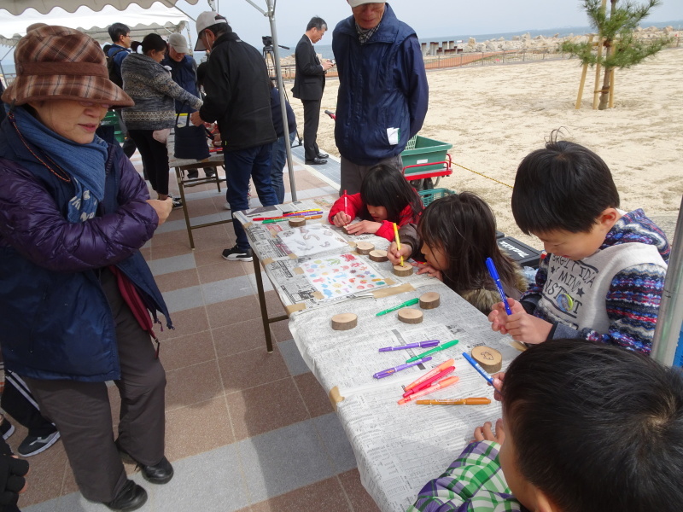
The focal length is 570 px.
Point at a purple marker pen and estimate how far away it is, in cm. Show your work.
Location: (412, 346)
Endpoints: (379, 350), (440, 341)
Size in the image = √((440 − 379)² + (350 − 341)²) = 62 px
Physical size ≈ 13.6 cm
Depth = focal length × physical size / size in the image = 570 × 13.6 / 62 = 125.0 cm
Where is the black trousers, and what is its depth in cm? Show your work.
Location: (96, 415)
Endpoints: (93, 500), (115, 278)
Size in the image = √((115 − 93)² + (500 − 278)²) = 223 px
Physical size ≈ 59.4 cm
Depth = focal length × physical size / size in the image = 570 × 59.4 / 223 = 151.8 cm
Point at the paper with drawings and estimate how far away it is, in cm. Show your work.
Location: (341, 275)
Endpoints: (303, 270), (385, 279)
Size in the image = √((385 − 303)² + (279 − 270)²) = 82 px
Physical size ≈ 23.5 cm
Depth = focal length × physical size / size in the image = 570 × 23.5 / 82 = 163.4 cm
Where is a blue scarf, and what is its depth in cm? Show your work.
Location: (70, 163)
Endpoints: (6, 104), (100, 200)
Size in the image = √((100 − 6)² + (200 − 104)²) = 134 px
Physical size ≈ 31.0 cm
Depth = focal length × physical size / size in the image = 570 × 31.0 / 134 = 131.9 cm
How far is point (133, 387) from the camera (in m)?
1.537
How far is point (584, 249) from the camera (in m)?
1.202
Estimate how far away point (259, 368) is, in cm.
218.2
